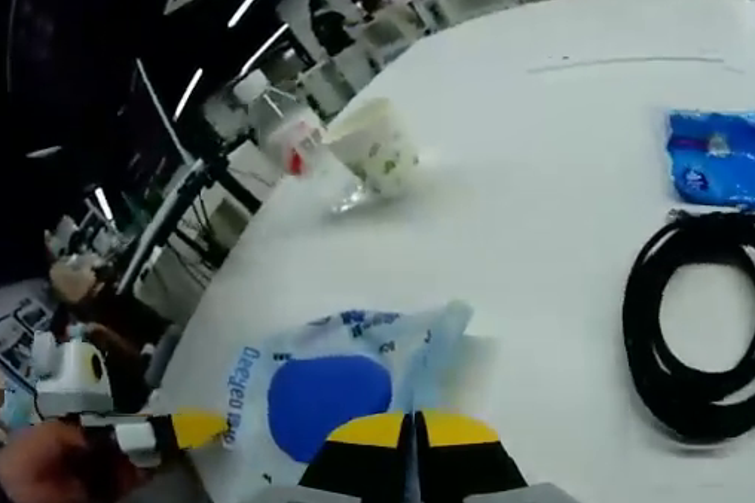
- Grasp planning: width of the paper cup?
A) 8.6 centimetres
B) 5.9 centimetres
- B
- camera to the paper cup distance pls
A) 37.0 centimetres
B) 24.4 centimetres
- B
